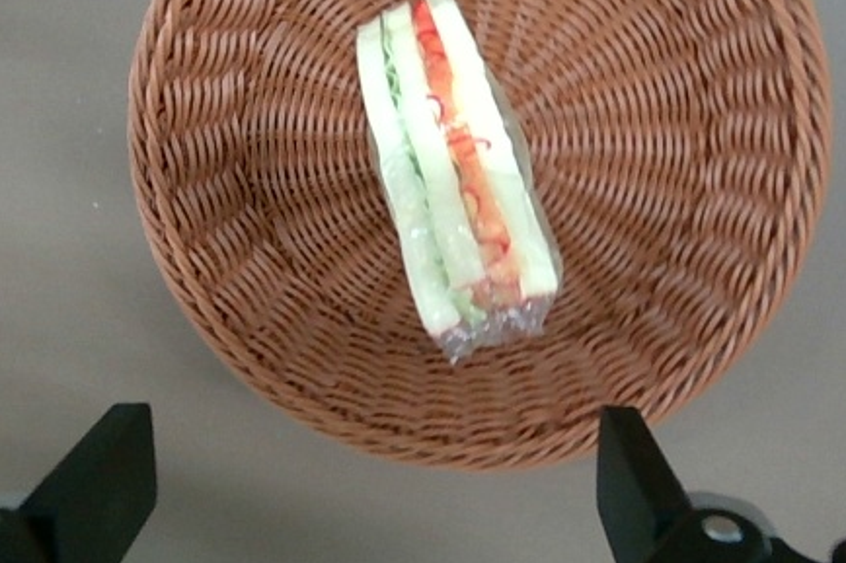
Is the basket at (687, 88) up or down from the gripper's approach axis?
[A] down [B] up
[B]
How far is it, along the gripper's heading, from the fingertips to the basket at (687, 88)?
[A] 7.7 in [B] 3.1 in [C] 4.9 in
[A]
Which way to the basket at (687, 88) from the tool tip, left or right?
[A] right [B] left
[A]
